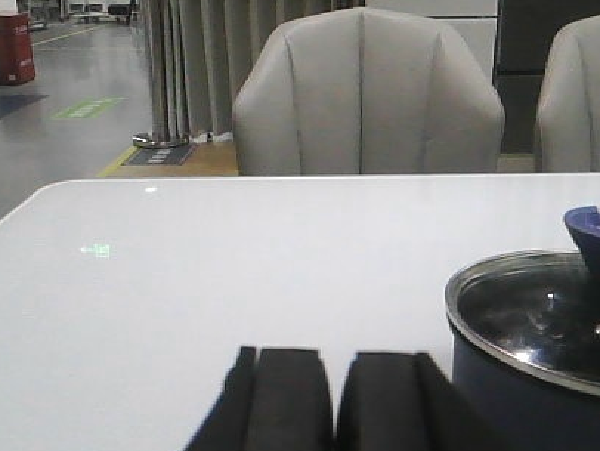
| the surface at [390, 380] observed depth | 4.3 inches. |
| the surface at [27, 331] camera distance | 22.1 inches. |
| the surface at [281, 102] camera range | 47.1 inches. |
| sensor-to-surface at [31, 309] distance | 23.4 inches. |
